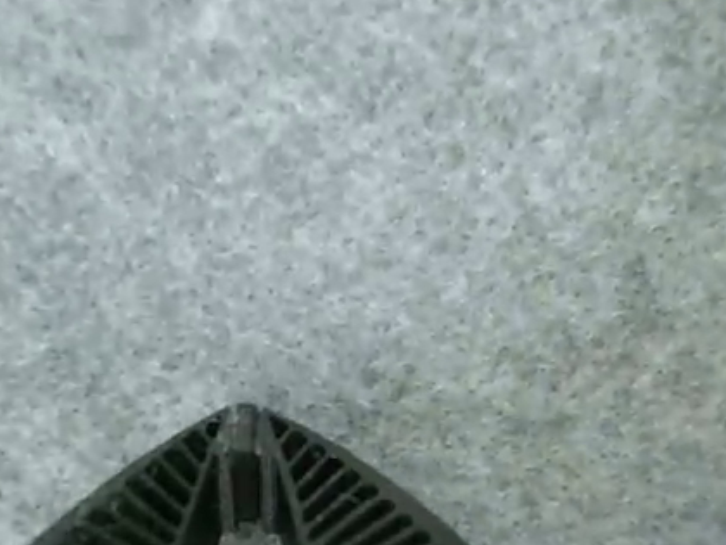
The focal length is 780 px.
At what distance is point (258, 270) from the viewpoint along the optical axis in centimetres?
12.1

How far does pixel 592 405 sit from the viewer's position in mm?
131

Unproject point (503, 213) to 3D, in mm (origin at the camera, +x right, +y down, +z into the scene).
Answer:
(22, -9, 125)

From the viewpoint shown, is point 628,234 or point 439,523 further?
point 628,234

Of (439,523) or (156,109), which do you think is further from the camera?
(156,109)

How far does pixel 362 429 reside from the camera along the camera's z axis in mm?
126

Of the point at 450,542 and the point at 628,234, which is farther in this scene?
the point at 628,234

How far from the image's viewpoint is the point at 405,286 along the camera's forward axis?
125mm

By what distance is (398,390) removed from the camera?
0.414ft

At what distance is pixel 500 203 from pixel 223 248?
1.71 inches

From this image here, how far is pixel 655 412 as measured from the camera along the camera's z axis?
13.2 cm

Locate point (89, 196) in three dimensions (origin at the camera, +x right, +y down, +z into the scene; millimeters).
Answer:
(-42, -12, 117)

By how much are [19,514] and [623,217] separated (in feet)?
0.348

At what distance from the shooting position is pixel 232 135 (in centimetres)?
11.9

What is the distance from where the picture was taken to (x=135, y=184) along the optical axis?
4.63 inches

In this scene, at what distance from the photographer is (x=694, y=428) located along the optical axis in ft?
0.438

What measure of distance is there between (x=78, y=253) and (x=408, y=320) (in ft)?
0.172

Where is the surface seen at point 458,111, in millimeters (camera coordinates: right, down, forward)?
(14, -24, 123)

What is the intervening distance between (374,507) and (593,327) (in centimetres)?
5.1

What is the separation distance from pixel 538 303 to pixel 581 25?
4.3 cm
